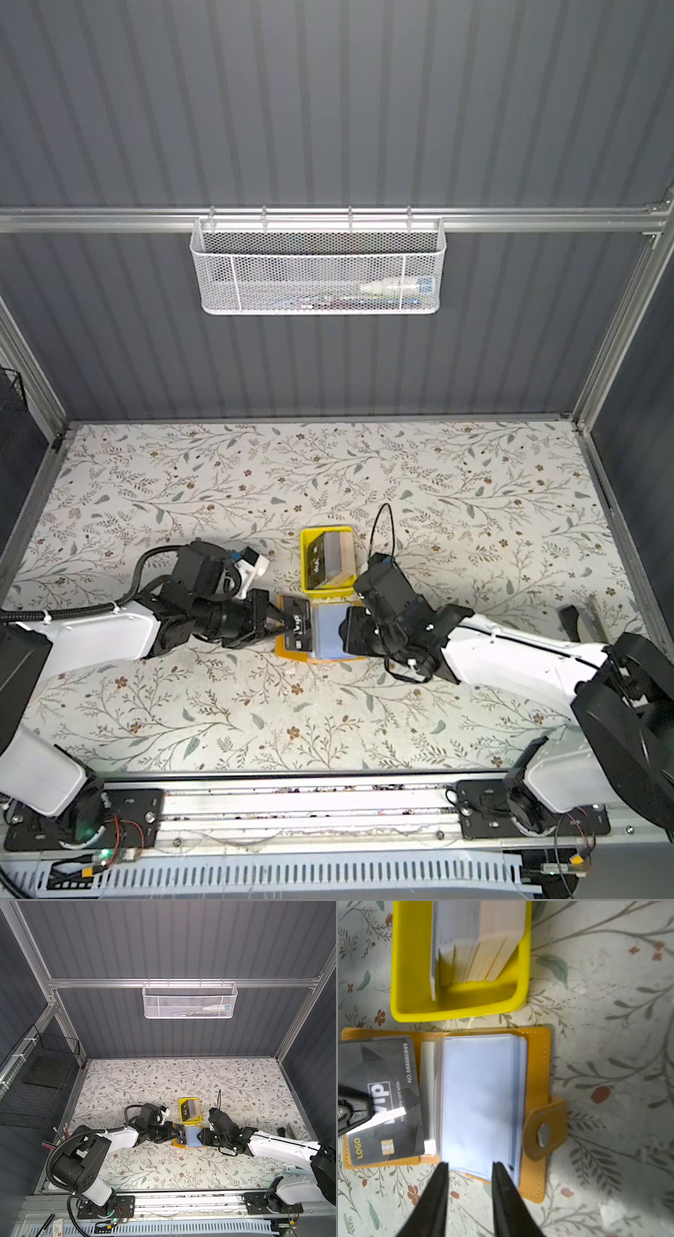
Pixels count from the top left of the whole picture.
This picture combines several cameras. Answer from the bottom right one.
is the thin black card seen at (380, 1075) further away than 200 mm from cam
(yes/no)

no

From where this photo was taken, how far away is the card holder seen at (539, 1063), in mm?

approximately 126 mm

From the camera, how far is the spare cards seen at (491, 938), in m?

approximately 0.092 m

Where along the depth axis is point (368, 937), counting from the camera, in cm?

approximately 18.2 cm

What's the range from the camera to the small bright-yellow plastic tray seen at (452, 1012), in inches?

approximately 4.1 in

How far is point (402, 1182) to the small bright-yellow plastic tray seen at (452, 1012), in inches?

approximately 6.5 in

